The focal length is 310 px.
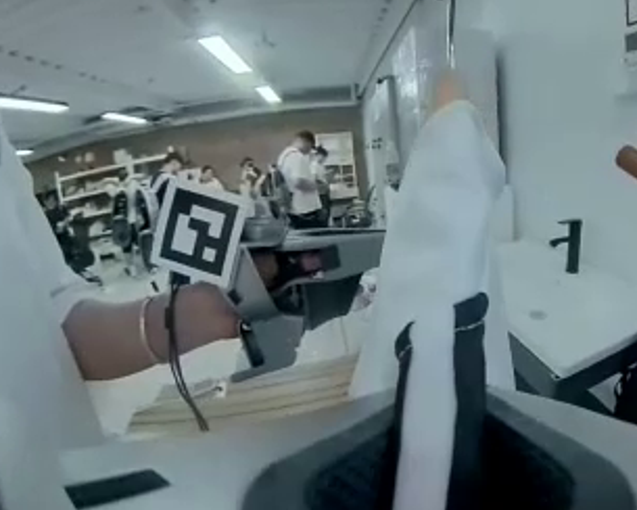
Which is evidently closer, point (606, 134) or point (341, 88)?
point (606, 134)

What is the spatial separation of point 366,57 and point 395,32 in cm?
142.5

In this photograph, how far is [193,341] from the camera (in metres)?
0.27

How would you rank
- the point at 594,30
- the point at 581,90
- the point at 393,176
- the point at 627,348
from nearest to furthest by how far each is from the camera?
the point at 627,348 < the point at 594,30 < the point at 581,90 < the point at 393,176

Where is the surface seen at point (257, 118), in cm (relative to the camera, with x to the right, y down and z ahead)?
(-106.2, -212.8, 506.1)

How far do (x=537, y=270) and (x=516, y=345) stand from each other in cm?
36.7

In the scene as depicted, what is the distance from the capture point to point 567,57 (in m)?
0.66

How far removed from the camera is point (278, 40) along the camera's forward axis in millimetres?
3333

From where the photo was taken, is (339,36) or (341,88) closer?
(339,36)

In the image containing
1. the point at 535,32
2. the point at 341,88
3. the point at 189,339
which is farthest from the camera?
the point at 341,88

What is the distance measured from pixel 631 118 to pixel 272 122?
5.12 meters

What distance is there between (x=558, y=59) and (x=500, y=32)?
43.4 centimetres

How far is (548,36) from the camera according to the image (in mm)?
722

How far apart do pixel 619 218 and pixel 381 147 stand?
1.40 meters

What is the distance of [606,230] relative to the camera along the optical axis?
66.2cm

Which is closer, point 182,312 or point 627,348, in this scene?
point 182,312

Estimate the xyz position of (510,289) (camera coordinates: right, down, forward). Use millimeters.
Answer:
(539, 113, 795)

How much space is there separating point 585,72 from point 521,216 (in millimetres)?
653

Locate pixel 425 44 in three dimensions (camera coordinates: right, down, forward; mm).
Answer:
(356, -829, 1042)

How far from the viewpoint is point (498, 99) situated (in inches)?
44.01

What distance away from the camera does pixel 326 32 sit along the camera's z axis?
314.4cm

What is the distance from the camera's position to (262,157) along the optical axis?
5166 mm

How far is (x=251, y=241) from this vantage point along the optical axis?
24.2 centimetres
